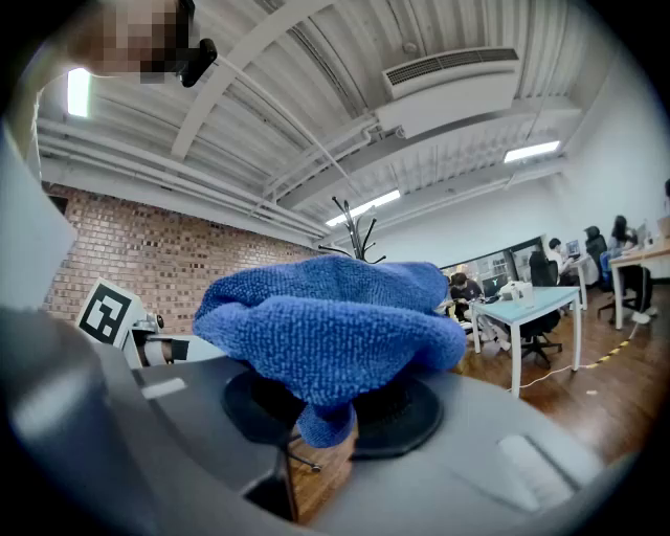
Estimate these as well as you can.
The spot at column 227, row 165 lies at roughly 157.8 cm from the camera.
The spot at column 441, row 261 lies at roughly 287.5 cm from the camera.
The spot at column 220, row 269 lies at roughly 166.3 cm from the camera.
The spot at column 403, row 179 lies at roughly 250.5 cm from the camera.
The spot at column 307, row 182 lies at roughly 221.4 cm from the camera.
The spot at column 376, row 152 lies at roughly 167.8 cm from the camera.
